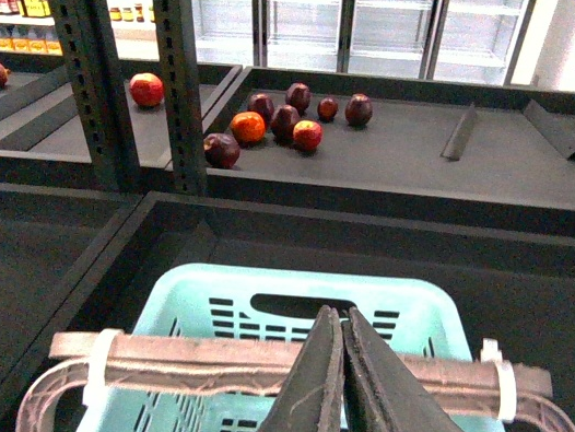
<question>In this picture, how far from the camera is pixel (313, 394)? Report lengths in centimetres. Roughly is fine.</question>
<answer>7 cm, roughly.</answer>
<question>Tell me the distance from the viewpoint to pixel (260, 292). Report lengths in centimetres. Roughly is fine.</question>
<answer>About 44 cm.</answer>
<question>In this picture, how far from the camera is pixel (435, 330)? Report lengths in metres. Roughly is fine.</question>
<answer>0.40 m from the camera.</answer>
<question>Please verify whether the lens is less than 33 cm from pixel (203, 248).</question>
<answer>No</answer>
